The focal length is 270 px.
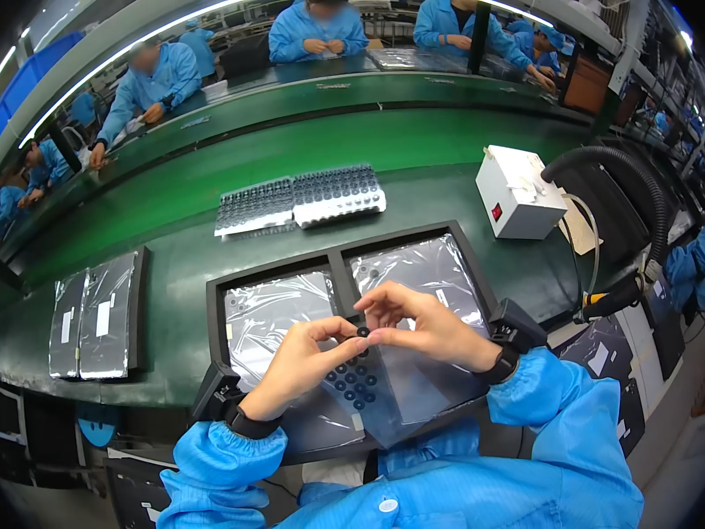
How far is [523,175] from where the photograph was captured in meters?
0.401

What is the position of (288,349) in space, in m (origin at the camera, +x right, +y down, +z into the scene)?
(-0.062, 0.083, 0.250)

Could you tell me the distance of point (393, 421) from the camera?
306mm

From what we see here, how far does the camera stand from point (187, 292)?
43.1 cm

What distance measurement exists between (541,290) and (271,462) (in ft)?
1.648

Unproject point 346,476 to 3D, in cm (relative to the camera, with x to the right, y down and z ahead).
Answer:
(-1.0, 38.4, 38.0)

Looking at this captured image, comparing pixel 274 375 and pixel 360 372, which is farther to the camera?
pixel 360 372

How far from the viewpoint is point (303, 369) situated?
0.788ft

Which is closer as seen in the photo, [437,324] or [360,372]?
[437,324]

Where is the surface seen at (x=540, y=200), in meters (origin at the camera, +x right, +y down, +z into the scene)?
(0.323, -0.112, 0.375)

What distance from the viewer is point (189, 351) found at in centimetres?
38.5

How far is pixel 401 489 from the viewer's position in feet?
0.694

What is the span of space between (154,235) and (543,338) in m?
0.715

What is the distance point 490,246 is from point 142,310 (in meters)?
0.677

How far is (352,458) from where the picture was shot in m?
0.438

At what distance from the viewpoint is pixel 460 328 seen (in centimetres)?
24.4

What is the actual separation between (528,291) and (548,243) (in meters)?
0.140

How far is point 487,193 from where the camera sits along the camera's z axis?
0.478 metres

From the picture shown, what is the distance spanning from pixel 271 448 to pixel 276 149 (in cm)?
63.1

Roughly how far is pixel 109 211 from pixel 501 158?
102.7 centimetres
